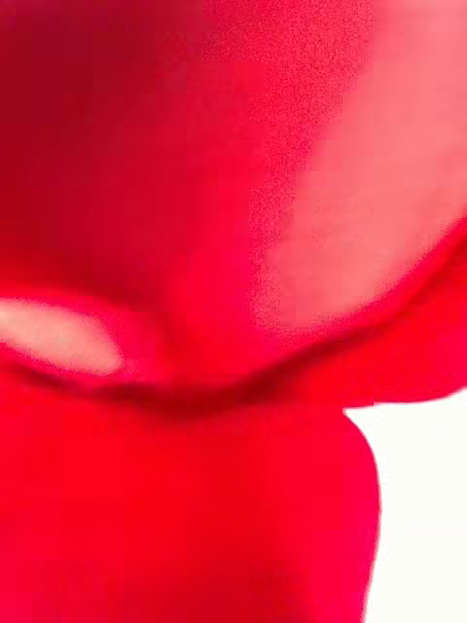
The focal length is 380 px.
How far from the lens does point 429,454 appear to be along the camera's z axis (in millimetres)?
84

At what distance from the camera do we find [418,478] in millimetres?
85

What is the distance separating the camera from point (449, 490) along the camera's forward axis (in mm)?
85

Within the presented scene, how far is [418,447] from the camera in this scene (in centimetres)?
8.3

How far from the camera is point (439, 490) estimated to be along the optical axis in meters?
0.085
